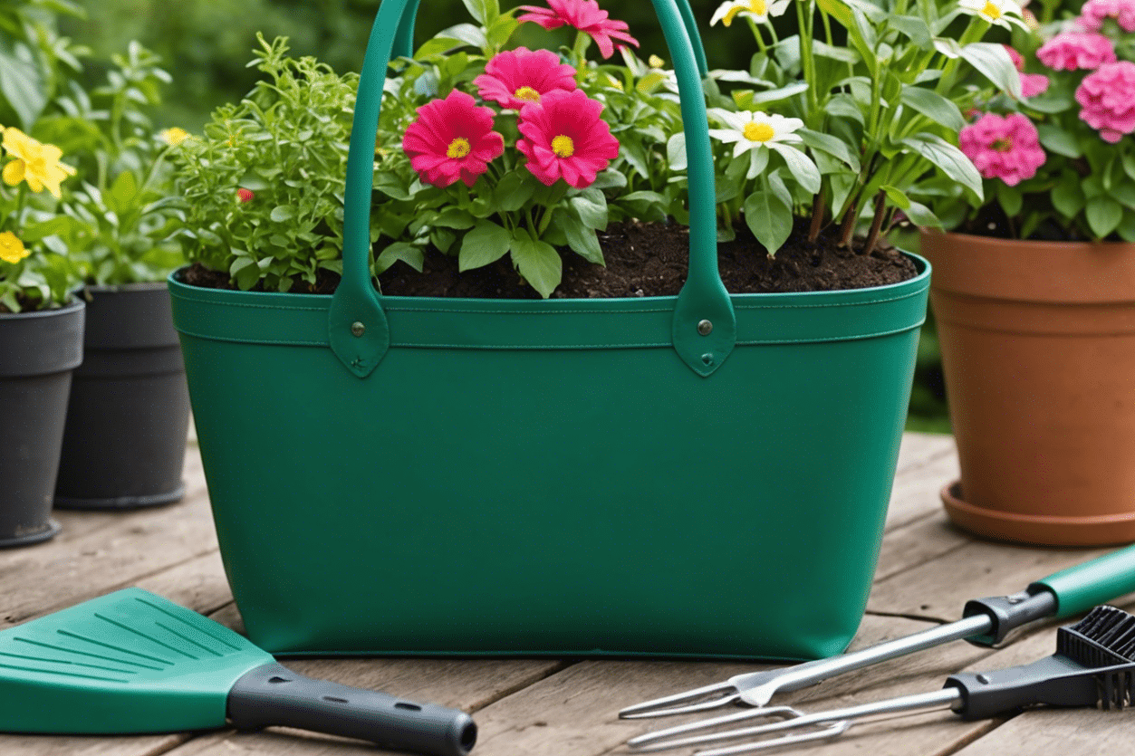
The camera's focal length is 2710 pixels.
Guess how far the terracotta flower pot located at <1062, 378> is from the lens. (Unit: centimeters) About 164.0 centimeters.
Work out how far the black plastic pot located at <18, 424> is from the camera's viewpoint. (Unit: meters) That's 1.606 meters.
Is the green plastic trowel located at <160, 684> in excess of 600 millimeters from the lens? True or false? True.
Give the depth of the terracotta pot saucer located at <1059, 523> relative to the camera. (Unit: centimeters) Looks like 166.2 centimeters.
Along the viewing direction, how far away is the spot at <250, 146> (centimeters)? 143.9 centimeters or so.
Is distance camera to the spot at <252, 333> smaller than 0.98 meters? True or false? False.
